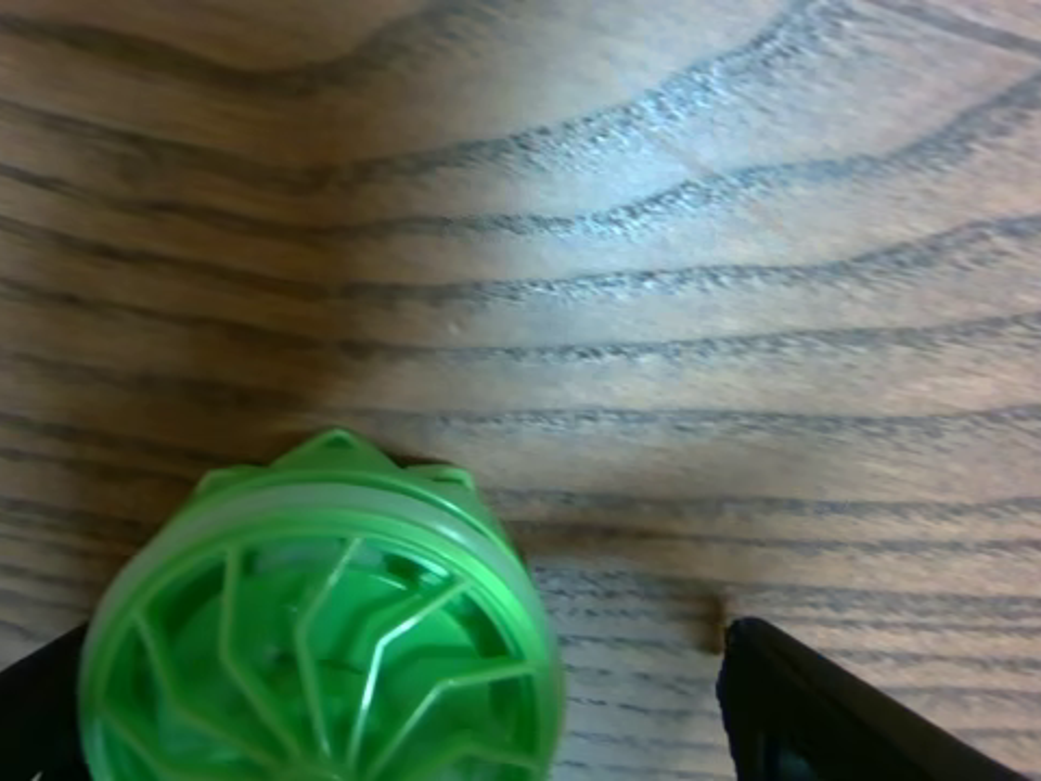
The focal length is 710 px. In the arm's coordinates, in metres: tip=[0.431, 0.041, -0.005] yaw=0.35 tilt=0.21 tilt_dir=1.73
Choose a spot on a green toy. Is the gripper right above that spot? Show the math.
Green toy: at (322, 643)
Spot straight below the gripper: (432, 641)
Offset right in the image: about -0.012 m
Offset up in the image: about 0.013 m
Image right, in the arm's axes = (cos(yaw), sin(yaw)) = (cos(0.35), sin(0.35)) = (0.939, 0.343)
Image up, in the arm's axes = (-sin(yaw), cos(yaw)) = (-0.343, 0.939)
Move = offset right * image right + offset up * image up = -0.012 * (0.939, 0.343) + 0.013 * (-0.343, 0.939) = (-0.016, 0.008) m
Target = tip + move = (0.431, 0.041) + (-0.016, 0.008) = (0.415, 0.049) m
Distance to move = sqrt((-0.016)^2 + 0.008^2) = 0.018 m
Lined up (within 0.02 m)? 0.018 < 0.02, so yes
